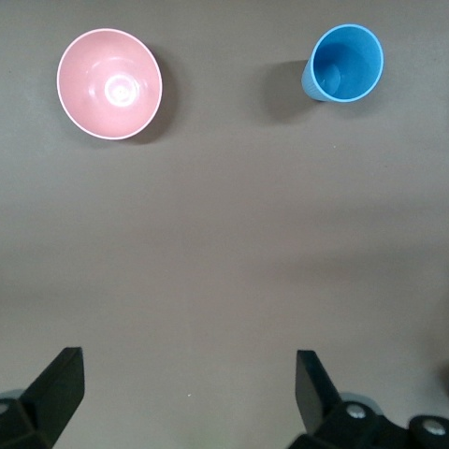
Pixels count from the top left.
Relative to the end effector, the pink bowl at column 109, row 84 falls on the left.
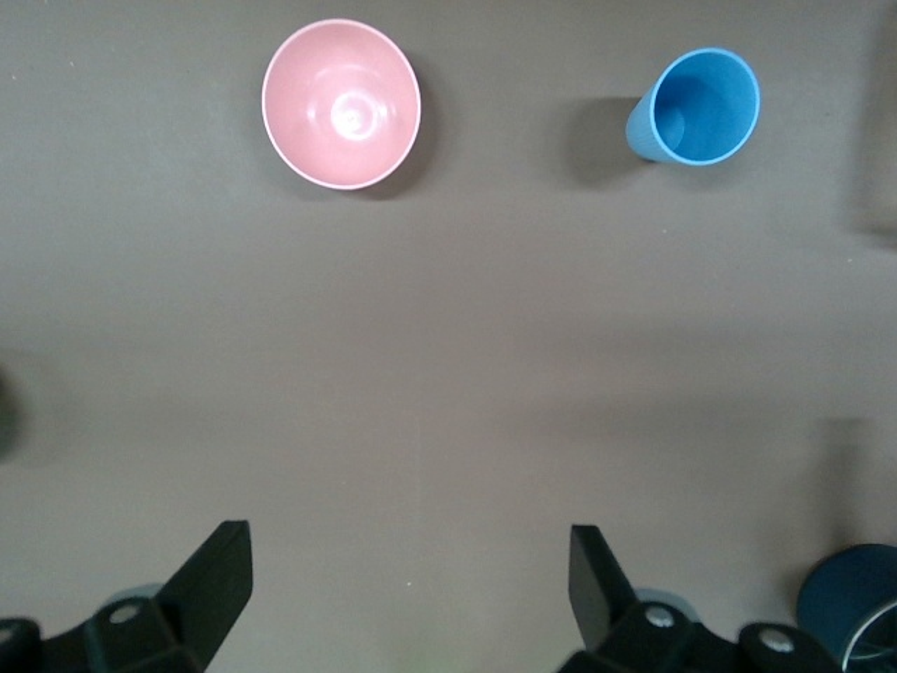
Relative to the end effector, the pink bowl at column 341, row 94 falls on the left.
